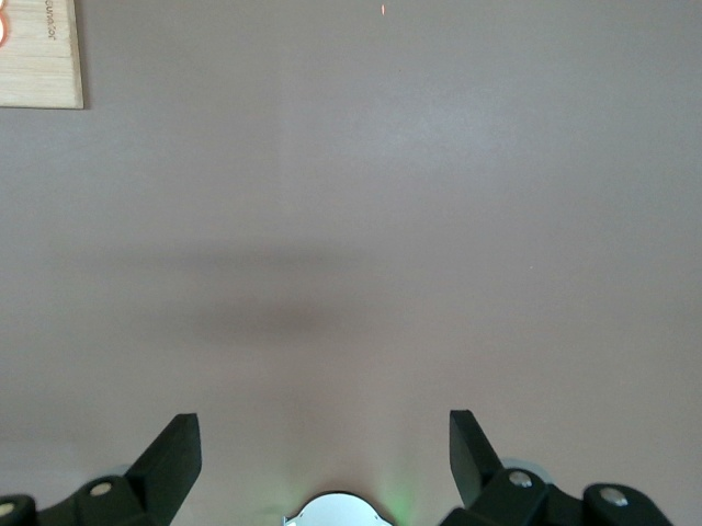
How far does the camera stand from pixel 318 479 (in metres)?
0.701

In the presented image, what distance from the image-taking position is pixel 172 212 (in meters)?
0.619

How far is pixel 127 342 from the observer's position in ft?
2.168

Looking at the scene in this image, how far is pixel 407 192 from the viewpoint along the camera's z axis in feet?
1.994

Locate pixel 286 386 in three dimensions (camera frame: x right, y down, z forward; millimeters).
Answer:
(-106, 192, 670)

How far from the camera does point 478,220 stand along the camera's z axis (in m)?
0.613

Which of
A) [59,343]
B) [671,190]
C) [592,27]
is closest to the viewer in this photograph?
[592,27]

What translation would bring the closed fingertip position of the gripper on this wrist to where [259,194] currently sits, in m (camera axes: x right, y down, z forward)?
(-0.125, -0.161, 0.449)

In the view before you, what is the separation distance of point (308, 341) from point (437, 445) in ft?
0.887

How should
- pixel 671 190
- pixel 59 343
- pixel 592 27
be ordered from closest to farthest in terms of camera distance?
pixel 592 27, pixel 671 190, pixel 59 343

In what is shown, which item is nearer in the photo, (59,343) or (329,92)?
(329,92)

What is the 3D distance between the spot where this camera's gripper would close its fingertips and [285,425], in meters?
0.565

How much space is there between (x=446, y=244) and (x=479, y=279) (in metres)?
0.073

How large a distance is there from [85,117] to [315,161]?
332mm

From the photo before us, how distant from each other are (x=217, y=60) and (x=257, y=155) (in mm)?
136

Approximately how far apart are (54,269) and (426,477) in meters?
0.673

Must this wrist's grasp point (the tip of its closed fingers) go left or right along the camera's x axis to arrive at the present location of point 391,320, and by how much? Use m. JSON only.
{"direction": "right", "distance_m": 0.067}

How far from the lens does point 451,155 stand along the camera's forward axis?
0.596m

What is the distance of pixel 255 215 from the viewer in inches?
24.35

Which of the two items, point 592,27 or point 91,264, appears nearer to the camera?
point 592,27

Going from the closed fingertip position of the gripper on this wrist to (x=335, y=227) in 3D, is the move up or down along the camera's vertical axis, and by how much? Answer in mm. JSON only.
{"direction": "up", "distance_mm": 114}

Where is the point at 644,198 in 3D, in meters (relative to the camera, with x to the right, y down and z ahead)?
(0.416, -0.094, 0.602)

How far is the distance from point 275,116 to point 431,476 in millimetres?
613

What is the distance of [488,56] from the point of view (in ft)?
1.872

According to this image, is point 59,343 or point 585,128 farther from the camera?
point 59,343

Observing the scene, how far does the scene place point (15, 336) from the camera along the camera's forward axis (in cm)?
66.2

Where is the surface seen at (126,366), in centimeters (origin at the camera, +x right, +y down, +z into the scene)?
(-36.0, 16.2, 66.9)
